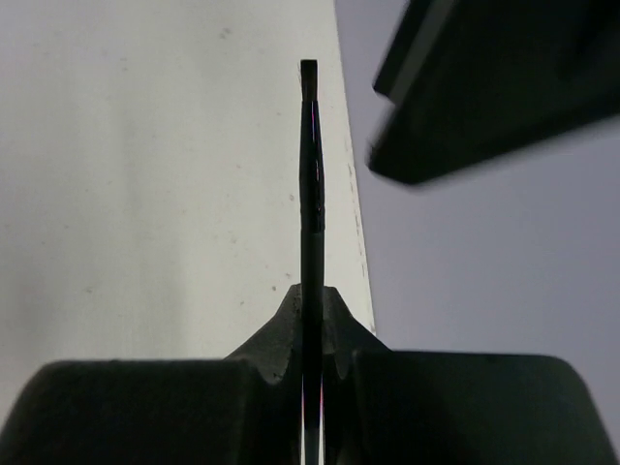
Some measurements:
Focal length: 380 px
> More than 40 centimeters between the camera and the surface at (104, 330)? Write 1 for yes and 0 for no.
0
> More than 37 centimeters between the camera and the surface at (22, 197)? Write 1 for yes and 0 for no.
0
> More than 27 centimeters between the camera and the surface at (287, 116)? Write 1 for yes and 0 for no.
1
> More than 30 centimeters between the camera and the surface at (511, 342)? Write 1 for yes and 0 for no.
1
> More than 10 centimeters between the camera and the surface at (411, 160)? Write 1 for yes and 0 for no.
0
> More than 4.3 centimeters between the camera and the surface at (415, 111)? Write 1 for yes and 0 for no.
1
> Tell me the distance from the viewpoint to the surface at (278, 327). A rough figure will do. Answer in a sentence.
Its depth is about 10 centimeters.
> How far is the surface at (104, 330) located from the surface at (511, 342)? A rough figure will do. Answer in a sentence.
I'd say 44 centimeters.
